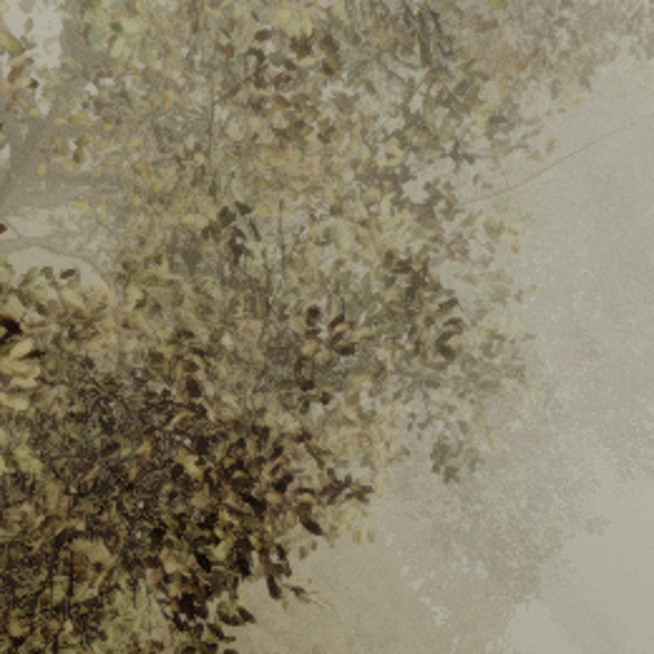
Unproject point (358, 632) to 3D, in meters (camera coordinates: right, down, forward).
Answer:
(0.71, 7.04, 17.72)

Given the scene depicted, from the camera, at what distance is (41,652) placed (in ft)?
15.4

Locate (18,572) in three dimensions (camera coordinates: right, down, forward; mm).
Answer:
(-2202, 1775, 5518)

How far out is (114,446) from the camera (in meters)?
5.21

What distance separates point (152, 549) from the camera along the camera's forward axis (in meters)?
3.81

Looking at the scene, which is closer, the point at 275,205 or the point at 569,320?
the point at 275,205

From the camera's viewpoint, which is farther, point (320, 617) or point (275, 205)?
point (320, 617)

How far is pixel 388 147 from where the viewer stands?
5042 mm

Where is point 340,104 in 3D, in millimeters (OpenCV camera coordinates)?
(90, -1562, 6016)

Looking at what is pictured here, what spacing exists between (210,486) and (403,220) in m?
2.06

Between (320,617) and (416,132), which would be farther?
(320,617)

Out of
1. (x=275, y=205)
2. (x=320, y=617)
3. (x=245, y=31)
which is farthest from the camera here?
(x=320, y=617)

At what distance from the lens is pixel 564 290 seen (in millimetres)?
22145

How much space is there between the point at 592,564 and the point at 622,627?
12.2 meters

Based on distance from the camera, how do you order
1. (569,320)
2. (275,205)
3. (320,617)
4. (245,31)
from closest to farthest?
1. (245,31)
2. (275,205)
3. (320,617)
4. (569,320)

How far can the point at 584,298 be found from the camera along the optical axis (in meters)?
22.4

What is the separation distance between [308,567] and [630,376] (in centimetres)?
1061

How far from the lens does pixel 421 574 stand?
23.1 m

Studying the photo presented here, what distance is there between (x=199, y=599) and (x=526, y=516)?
58.3 feet

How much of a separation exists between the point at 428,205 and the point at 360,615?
14.1 m

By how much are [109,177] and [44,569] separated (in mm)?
4553
